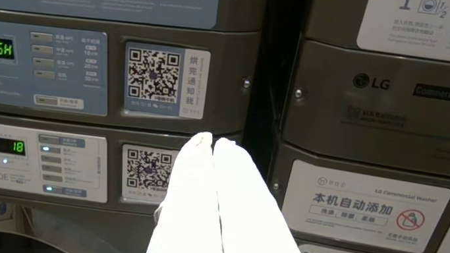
<question>If I'm looking through this camera, how far away is the white label @ x=370, y=210, in meters? Format: JSON</question>
<answer>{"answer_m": 0.560}</answer>
<question>Looking at this picture, how long is the white label @ x=370, y=210, in meters? Format: JSON</question>
<answer>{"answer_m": 0.192}</answer>
